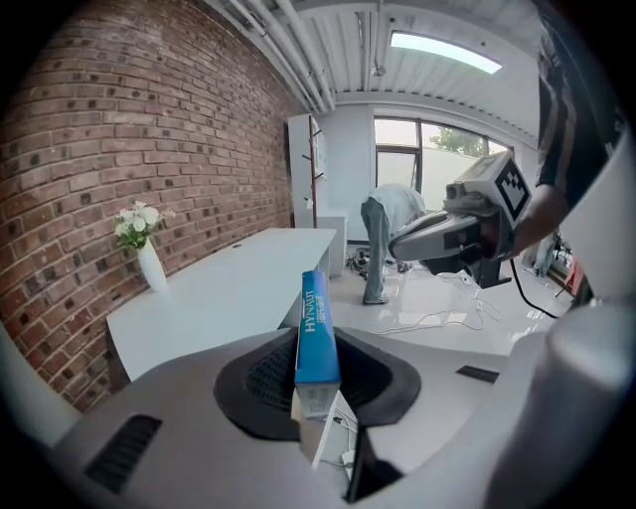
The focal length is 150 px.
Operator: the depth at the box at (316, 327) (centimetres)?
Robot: Approx. 9.4 centimetres.
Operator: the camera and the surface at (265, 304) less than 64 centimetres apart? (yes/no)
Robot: Yes.
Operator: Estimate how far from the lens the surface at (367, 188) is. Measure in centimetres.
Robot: Approx. 258.8 centimetres.
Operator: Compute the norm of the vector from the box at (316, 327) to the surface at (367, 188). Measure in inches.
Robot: Approx. 116.6 inches.
